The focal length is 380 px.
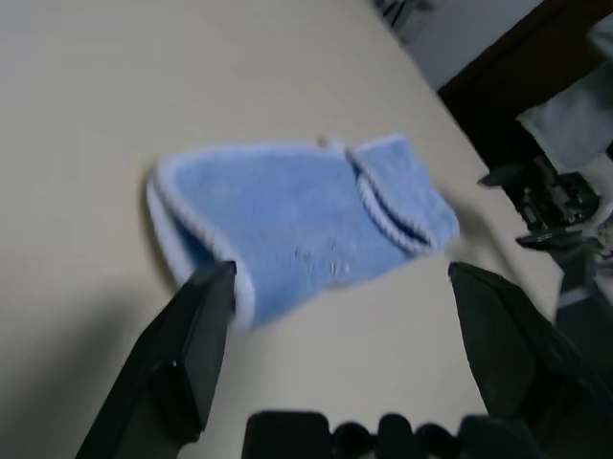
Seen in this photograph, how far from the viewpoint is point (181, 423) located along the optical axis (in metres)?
0.079

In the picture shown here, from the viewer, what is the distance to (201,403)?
82 mm

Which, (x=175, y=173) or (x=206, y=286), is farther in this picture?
(x=175, y=173)

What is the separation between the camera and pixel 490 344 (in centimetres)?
9.0

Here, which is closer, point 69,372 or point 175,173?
point 69,372

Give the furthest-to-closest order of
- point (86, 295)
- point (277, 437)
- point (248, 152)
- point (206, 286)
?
point (248, 152), point (86, 295), point (206, 286), point (277, 437)

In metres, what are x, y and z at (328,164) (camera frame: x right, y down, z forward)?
(0.015, -0.048, 0.271)

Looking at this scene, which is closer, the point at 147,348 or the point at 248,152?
the point at 147,348

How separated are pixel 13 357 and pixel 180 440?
0.239 ft

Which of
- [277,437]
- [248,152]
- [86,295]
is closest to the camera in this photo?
[277,437]

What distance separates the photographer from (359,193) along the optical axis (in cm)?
28.0

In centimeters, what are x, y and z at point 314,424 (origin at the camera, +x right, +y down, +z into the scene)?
(0.1, 3.2, 6.2)

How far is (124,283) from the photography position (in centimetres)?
15.0

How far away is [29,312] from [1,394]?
2.6 cm

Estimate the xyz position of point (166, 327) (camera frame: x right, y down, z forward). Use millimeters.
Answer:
(-30, 20, 80)

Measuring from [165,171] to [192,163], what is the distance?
0.018 meters

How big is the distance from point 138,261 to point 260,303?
2.13 inches

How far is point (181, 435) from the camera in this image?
80mm

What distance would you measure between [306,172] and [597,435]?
0.675 feet

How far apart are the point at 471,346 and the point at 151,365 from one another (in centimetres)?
7.9

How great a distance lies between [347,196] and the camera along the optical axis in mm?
266

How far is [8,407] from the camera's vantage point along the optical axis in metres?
0.109

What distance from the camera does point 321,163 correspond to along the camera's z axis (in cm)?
26.6
